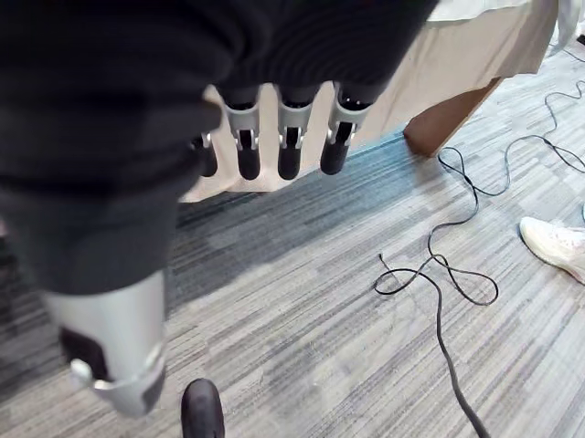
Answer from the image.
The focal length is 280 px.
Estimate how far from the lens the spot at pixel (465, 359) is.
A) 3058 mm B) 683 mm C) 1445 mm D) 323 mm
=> B) 683 mm
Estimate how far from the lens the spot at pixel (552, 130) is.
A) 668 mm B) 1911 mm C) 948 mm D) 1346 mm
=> D) 1346 mm
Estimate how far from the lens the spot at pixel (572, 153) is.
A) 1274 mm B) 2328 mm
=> A) 1274 mm
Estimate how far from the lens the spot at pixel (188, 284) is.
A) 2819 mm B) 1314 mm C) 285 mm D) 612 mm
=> D) 612 mm
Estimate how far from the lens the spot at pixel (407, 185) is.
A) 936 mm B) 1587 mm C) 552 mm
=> A) 936 mm
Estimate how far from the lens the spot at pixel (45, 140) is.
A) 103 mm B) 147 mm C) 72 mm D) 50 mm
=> D) 50 mm
